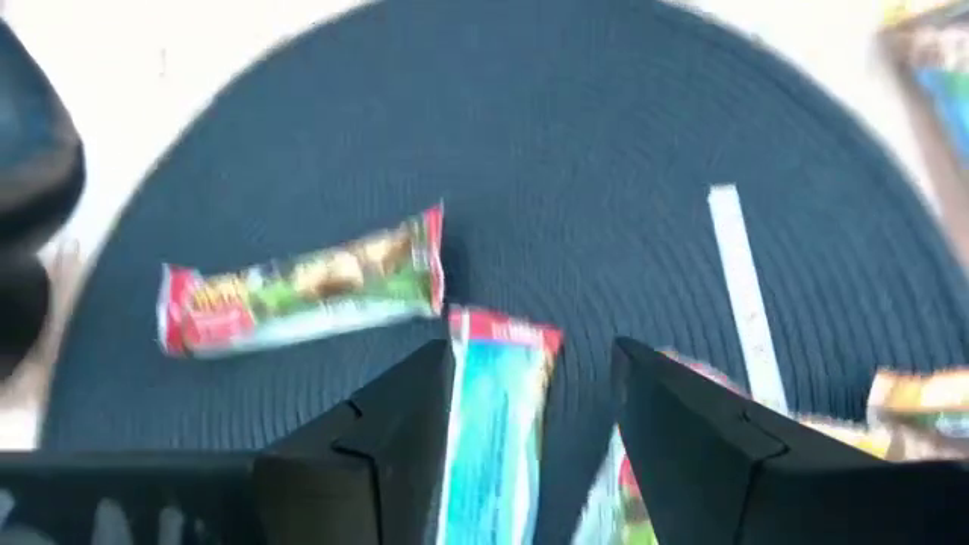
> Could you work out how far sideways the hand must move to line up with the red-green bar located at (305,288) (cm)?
8.2 cm to the left
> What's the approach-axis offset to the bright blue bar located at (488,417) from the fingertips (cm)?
4.4 cm
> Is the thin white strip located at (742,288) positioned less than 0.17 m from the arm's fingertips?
Yes
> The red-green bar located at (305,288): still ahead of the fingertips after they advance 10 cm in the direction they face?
No
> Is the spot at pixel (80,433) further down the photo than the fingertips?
Yes
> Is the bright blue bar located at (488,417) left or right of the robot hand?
Left
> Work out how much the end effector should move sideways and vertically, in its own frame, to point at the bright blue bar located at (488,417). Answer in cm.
1.0 cm to the left, 4.6 cm down
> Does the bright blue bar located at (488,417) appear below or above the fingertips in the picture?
Below
